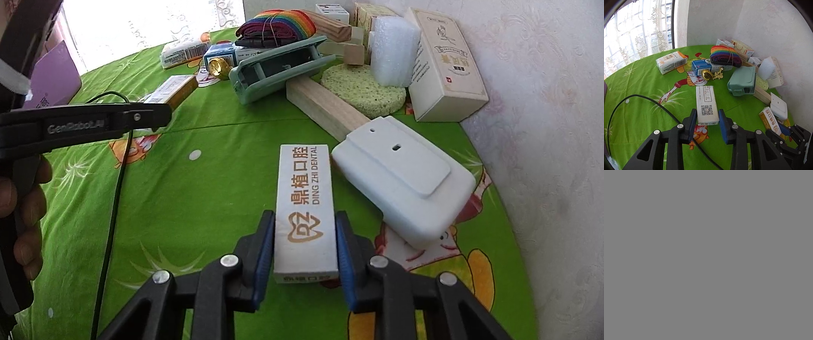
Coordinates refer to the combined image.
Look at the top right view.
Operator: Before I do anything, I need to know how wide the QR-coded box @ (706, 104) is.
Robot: 2.9 centimeters
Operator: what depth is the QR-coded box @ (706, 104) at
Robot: 11.5 centimeters
